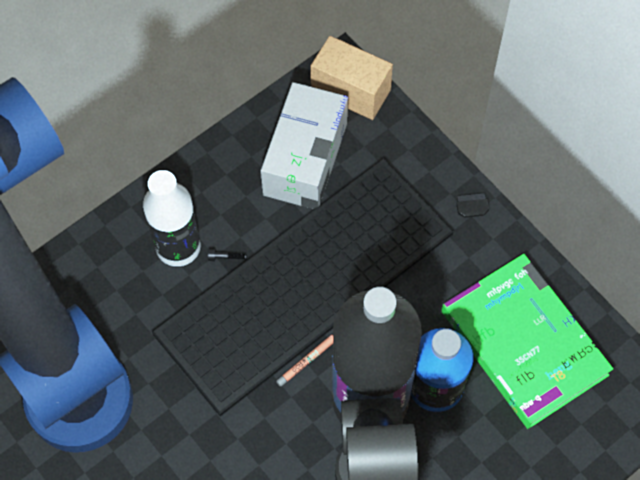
Prompt: Please tell me the depth of the bottle at x=374, y=348 as seen from the camera.
Response: Approximately 128 cm.

Prompt: Quick check: how far is the pen at x=305, y=361 from the bottle at x=374, y=348?
Response: 27 cm or so.

Prompt: camera to the pen at x=305, y=361 distance pls
Response: It's about 154 cm away.

Prompt: Using depth, how far is point x=282, y=62 from the bolt at x=224, y=255?
Response: About 123 cm apart.

Prompt: Depth reading at the bolt at x=224, y=255?
Response: The bolt at x=224, y=255 sits about 160 cm away.

Prompt: Find the depth of point x=331, y=306.
Response: Around 156 cm.

